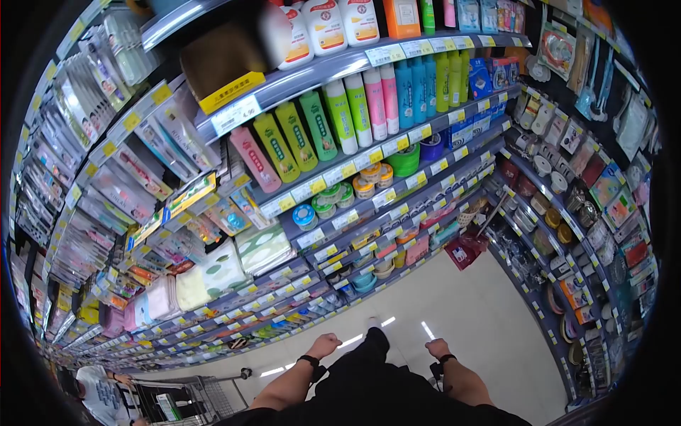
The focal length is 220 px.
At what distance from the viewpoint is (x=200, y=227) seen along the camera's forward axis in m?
0.575

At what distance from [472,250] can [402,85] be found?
1.604 m

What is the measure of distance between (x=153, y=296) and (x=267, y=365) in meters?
1.310

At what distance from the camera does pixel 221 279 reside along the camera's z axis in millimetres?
683

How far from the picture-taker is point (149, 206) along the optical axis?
438 millimetres

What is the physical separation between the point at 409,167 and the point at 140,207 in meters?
0.837

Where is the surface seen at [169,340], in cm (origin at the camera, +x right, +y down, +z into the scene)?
(-102.0, 83.5, 83.9)

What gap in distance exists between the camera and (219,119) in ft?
0.998

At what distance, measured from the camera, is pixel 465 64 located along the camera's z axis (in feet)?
1.525

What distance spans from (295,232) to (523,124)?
1429 millimetres

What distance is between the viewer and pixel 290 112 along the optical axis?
40.7 cm

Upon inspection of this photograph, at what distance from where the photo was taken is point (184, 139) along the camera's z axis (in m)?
0.382

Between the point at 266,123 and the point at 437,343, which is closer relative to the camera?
the point at 266,123

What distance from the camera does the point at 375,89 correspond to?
0.424m

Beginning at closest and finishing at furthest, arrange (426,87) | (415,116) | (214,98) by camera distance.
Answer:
(214,98), (426,87), (415,116)

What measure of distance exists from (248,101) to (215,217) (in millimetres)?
408

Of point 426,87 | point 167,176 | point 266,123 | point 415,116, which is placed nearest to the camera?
point 266,123

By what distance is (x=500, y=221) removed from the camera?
1.428m

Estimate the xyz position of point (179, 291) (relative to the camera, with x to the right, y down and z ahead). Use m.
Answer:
(-0.669, 0.373, 0.705)

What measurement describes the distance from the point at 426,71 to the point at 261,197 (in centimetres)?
53.0

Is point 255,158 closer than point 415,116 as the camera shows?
Yes

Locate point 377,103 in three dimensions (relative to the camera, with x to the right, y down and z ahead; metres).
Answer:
(0.096, -0.228, 0.452)

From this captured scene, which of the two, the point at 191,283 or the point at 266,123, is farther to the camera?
the point at 191,283
